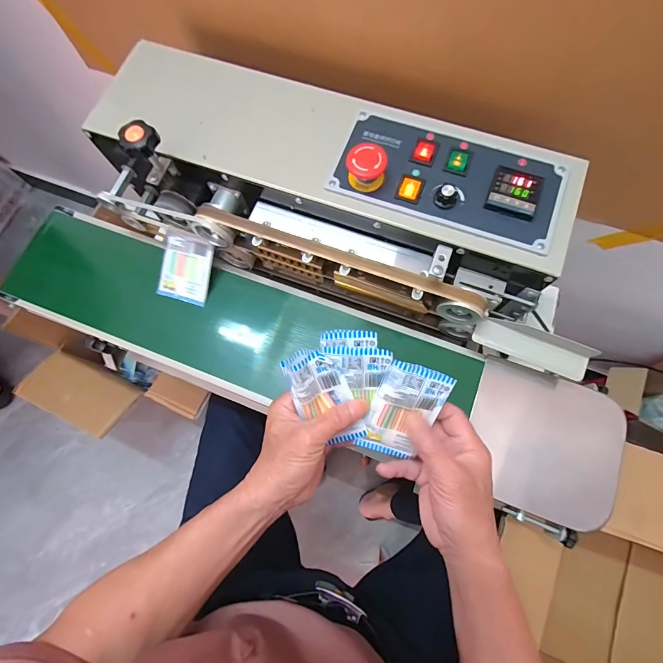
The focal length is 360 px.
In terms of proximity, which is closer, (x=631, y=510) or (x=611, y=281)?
(x=631, y=510)

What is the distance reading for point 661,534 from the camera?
2.159 feet

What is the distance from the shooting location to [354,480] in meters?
1.008

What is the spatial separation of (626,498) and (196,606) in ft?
2.741

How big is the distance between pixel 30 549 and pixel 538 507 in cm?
126.7

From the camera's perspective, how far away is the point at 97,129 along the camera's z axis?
0.422 meters

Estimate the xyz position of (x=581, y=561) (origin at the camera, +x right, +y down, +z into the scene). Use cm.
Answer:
(52.0, 48.0, 73.1)

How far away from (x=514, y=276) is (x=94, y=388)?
0.882m

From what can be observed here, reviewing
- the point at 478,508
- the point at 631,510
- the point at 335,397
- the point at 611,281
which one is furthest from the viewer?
the point at 611,281

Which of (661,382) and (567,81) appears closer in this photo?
(567,81)

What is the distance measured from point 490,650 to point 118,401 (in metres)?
0.812

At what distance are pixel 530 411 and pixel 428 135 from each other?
34.1 cm

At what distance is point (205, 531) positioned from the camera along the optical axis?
0.317 metres

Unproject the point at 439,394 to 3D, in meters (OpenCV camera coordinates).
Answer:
(0.102, 0.060, 0.338)

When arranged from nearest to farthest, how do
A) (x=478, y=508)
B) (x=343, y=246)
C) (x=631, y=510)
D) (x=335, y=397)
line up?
(x=478, y=508) → (x=335, y=397) → (x=343, y=246) → (x=631, y=510)

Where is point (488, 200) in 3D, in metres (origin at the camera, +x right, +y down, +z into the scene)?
(0.157, -0.130, 0.362)

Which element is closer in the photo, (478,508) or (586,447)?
(478,508)

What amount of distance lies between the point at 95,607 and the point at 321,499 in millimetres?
755

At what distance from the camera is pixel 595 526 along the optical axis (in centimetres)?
37.8

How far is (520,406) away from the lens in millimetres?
441

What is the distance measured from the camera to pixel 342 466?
39.90 inches

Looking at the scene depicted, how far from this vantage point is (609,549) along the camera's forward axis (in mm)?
702

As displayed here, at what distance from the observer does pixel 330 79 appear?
653mm
